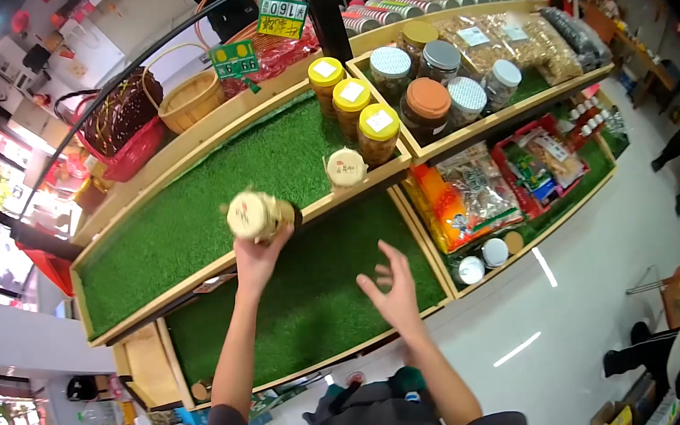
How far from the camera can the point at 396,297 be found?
1.441 feet

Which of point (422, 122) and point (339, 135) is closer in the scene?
point (422, 122)

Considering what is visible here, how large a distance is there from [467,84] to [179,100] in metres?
0.964

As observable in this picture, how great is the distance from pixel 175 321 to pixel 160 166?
730 millimetres

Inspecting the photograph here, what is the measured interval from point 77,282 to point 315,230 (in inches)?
36.88

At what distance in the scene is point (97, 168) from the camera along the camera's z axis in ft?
2.619

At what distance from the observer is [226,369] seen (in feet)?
1.239

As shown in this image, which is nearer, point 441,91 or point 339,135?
point 441,91

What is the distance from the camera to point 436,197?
0.896m

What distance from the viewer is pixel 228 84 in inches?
32.96

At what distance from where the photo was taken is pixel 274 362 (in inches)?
35.78

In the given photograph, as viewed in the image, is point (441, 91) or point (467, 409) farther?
point (441, 91)

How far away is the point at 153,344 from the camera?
109.0 centimetres

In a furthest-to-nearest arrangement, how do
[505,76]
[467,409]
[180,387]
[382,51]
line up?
[180,387] > [382,51] > [505,76] > [467,409]

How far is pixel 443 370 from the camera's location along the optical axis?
0.382m

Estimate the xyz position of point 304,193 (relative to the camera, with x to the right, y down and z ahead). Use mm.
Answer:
(-82, -44, 644)

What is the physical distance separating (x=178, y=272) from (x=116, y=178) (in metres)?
0.374

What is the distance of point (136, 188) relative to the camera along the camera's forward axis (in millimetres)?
739

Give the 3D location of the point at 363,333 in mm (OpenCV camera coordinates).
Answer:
(89, 430, 921)

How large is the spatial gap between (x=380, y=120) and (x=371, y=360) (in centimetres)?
154.4

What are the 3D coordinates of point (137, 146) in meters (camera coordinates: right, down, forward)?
(-0.612, -0.224, 0.670)

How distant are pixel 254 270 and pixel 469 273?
2.244ft

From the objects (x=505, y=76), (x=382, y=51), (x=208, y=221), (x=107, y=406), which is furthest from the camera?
(x=107, y=406)
